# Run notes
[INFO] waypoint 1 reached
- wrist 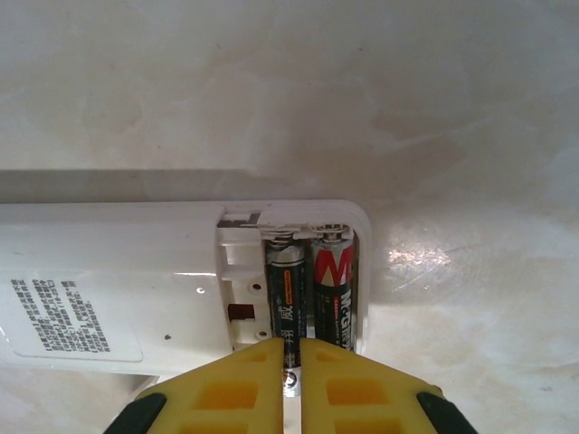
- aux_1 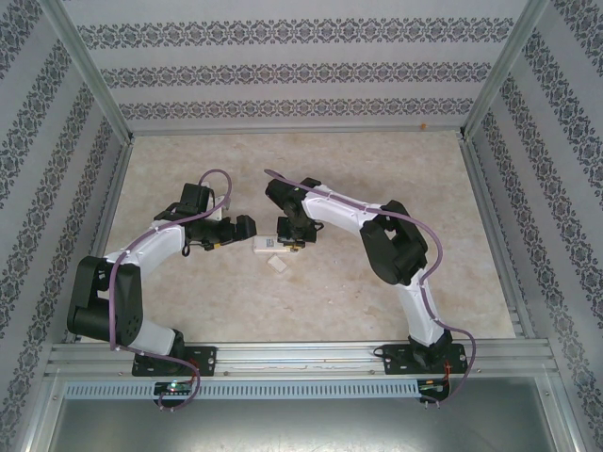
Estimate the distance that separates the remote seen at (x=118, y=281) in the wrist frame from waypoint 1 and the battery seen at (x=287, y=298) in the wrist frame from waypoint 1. 42 mm
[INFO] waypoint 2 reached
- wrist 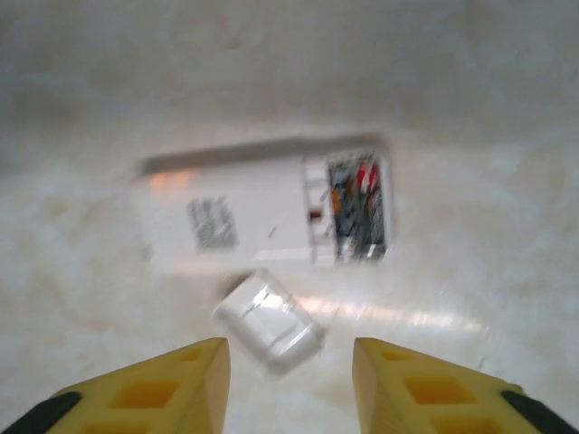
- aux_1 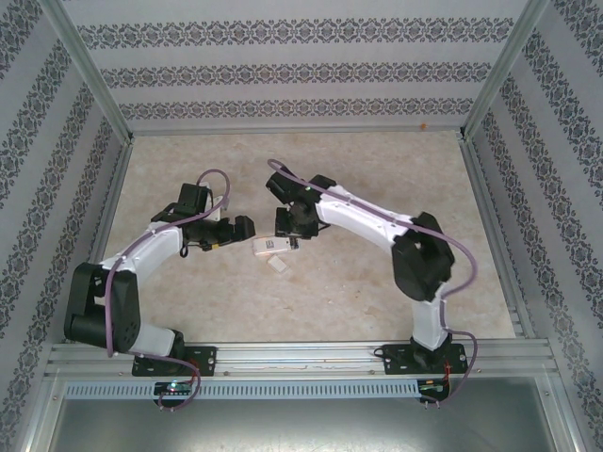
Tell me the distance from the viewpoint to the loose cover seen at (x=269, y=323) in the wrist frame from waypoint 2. 198 mm
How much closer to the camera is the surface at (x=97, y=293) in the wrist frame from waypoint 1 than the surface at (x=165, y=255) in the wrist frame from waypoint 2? 93 mm
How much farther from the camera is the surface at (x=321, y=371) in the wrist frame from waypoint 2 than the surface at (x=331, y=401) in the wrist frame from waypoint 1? 129 mm
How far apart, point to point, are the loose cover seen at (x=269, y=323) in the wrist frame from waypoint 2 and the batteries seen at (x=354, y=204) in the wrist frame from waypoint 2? 86 mm
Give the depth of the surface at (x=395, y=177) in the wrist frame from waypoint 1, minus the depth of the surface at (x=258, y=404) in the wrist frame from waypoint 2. -131 mm
